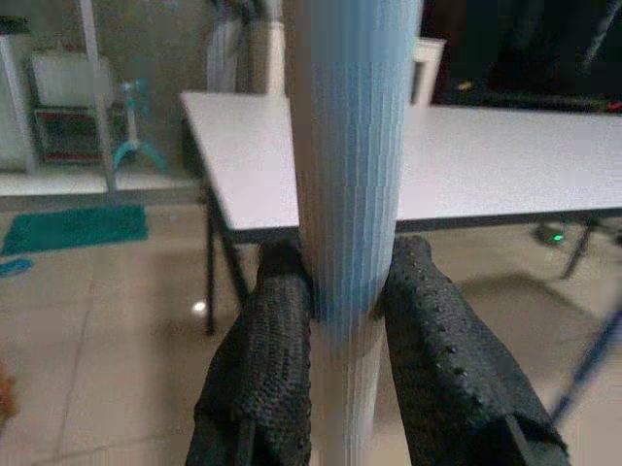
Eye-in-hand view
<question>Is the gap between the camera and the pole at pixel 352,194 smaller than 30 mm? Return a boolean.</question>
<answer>false</answer>
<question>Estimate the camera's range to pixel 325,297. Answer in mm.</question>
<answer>It's 88 mm away.</answer>
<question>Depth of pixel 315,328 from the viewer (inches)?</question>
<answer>Roughly 3.7 in.</answer>
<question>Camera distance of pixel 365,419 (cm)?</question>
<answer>The camera is 11.9 cm from pixel 365,419.</answer>
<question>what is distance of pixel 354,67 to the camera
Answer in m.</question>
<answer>That's 0.062 m.</answer>
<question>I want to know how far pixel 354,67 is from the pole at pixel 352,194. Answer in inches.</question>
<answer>About 0.9 in apart.</answer>
